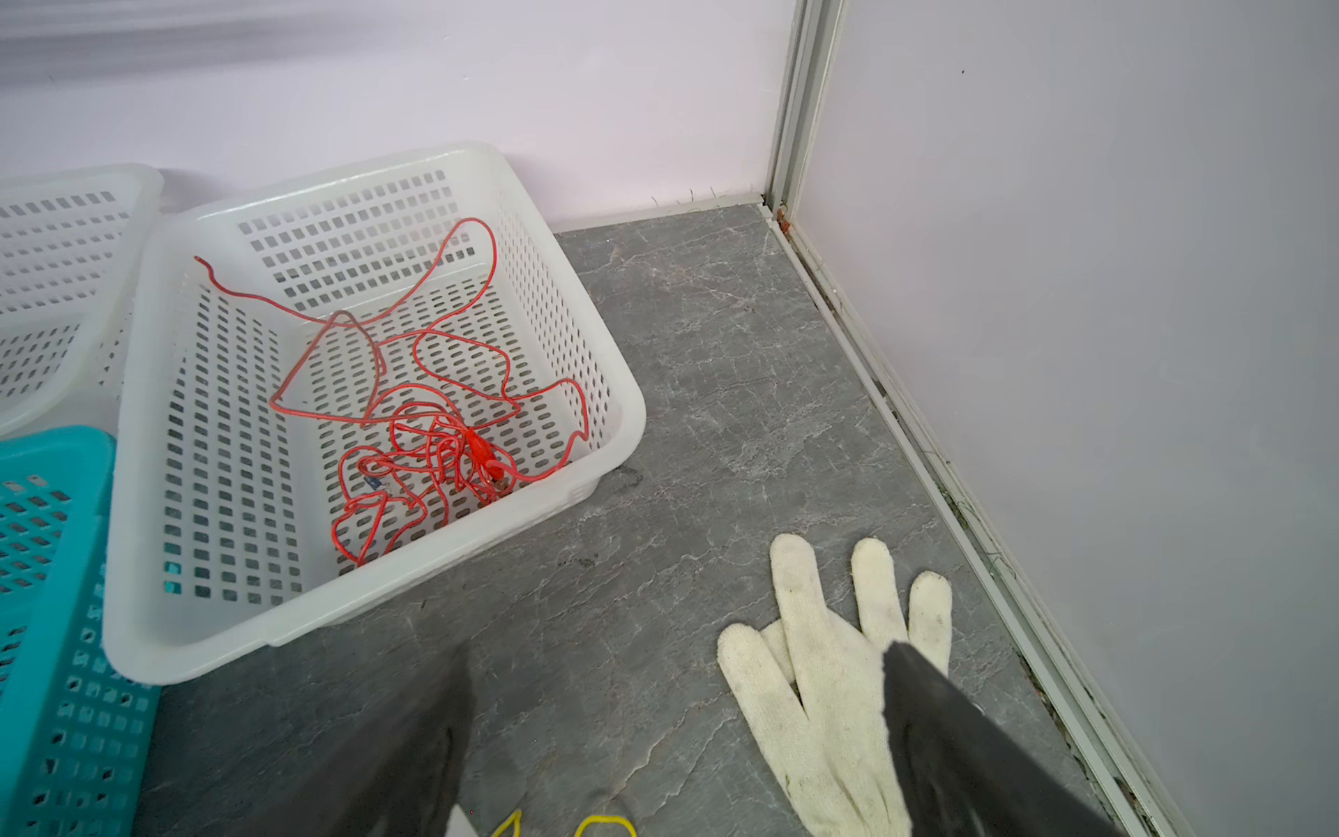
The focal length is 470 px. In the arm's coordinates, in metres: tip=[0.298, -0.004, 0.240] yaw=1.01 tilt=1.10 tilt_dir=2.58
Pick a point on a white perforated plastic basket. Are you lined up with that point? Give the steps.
White perforated plastic basket: pixel (326, 616)
Spot straight below the gripper: (673, 736)
Error right in the picture ≈ -0.157 m
Error up in the picture ≈ 0.039 m
Picture right, in the arm's axes = (cos(yaw), sin(yaw)) = (cos(1.01), sin(1.01)) = (0.532, 0.847)
Picture up, in the arm's axes = (-sin(yaw), cos(yaw)) = (-0.847, 0.532)
Move = error right · picture right + error up · picture up = -0.157 · (0.532, 0.847) + 0.039 · (-0.847, 0.532) = (-0.117, -0.112) m
Goal = tip + move = (0.298, -0.004) + (-0.117, -0.112) = (0.181, -0.116) m
Length of the move = √((-0.117)² + (-0.112)²) = 0.162 m
Lined up (within 0.02 m)? 0.162 ≥ 0.02, so no
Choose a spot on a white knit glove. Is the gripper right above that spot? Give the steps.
White knit glove: pixel (818, 653)
Spot straight below the gripper: (673, 736)
Error right in the picture ≈ 0.089 m
Error up in the picture ≈ 0.038 m
Picture right, in the arm's axes = (cos(yaw), sin(yaw)) = (cos(1.01), sin(1.01)) = (0.532, 0.847)
Picture up, in the arm's axes = (-sin(yaw), cos(yaw)) = (-0.847, 0.532)
Move = error right · picture right + error up · picture up = 0.089 · (0.532, 0.847) + 0.038 · (-0.847, 0.532) = (0.015, 0.096) m
Goal = tip + move = (0.298, -0.004) + (0.015, 0.096) = (0.313, 0.092) m
Length of the move = √(0.015² + 0.096²) = 0.097 m
Lined up (within 0.02 m)? 0.097 ≥ 0.02, so no
